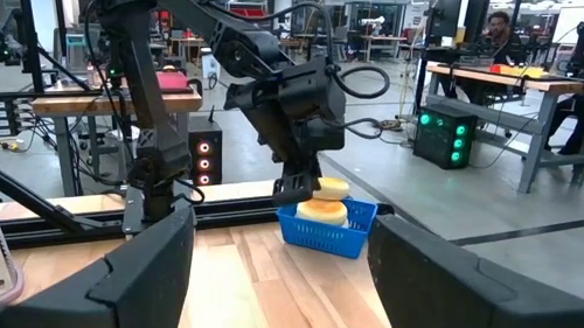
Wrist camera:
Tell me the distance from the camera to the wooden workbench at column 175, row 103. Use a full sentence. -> Judging by eye, the wooden workbench at column 175, row 103 is 192.8 cm from the camera.
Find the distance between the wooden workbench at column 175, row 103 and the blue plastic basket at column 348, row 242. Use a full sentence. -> The blue plastic basket at column 348, row 242 lies at a distance from the wooden workbench at column 175, row 103 of about 148.8 cm.
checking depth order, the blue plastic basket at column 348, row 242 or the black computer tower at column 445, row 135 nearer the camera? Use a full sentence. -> Between the black computer tower at column 445, row 135 and the blue plastic basket at column 348, row 242, the nearer to the camera turns out to be the blue plastic basket.
